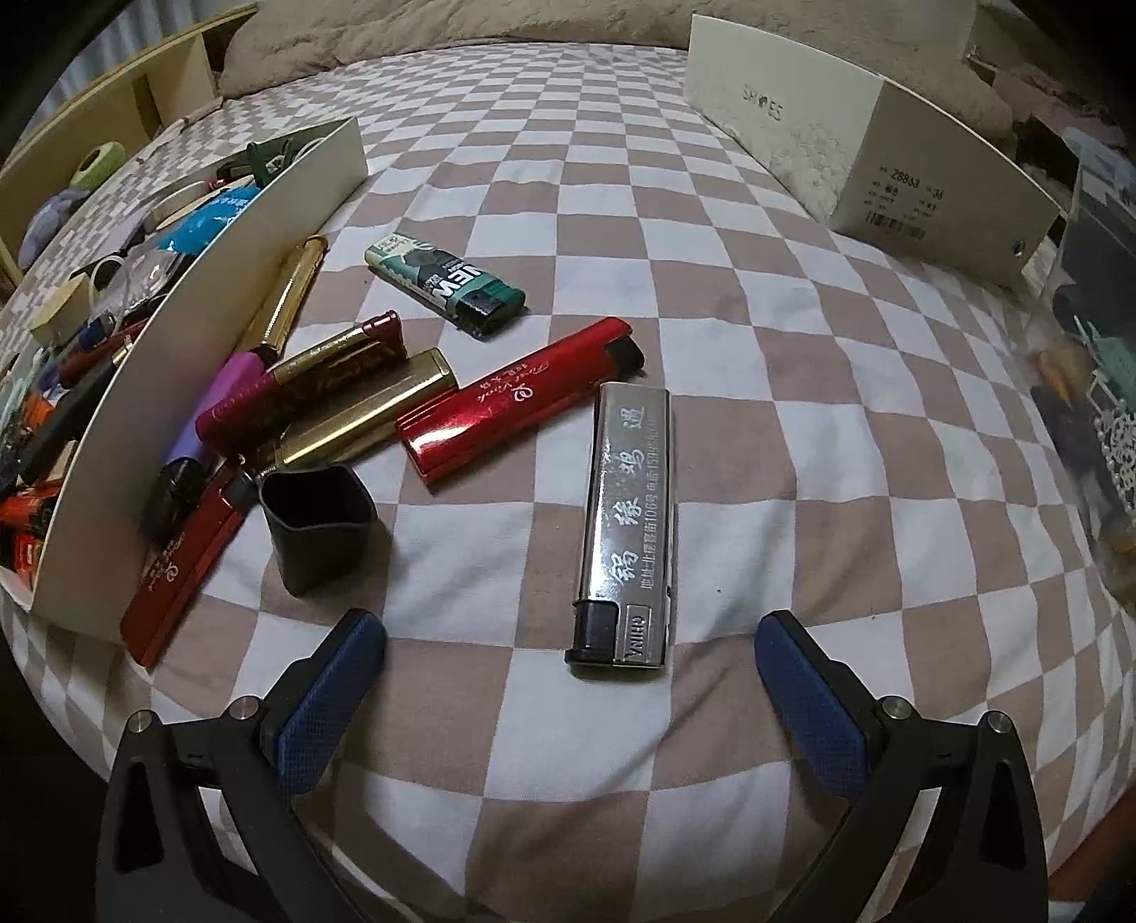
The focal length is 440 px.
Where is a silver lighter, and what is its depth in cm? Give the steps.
Location: (629, 526)
Edges: (586, 523), (671, 533)
Span in the image = sqrt((671 - 586)^2 + (533 - 523)^2) = 86 px
Actual span ≈ 2.1 cm
Depth = focal length * actual span / span in the image = 440 * 2.1 / 86 = 10.7 cm
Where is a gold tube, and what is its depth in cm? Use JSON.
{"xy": [363, 419], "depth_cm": 12.0}
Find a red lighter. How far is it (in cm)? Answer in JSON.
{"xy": [522, 398], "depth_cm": 12.3}
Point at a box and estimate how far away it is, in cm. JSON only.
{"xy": [214, 313], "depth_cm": 12.7}
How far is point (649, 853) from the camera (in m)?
0.072
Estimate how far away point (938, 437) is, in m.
0.131
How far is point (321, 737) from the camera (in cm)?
6.7
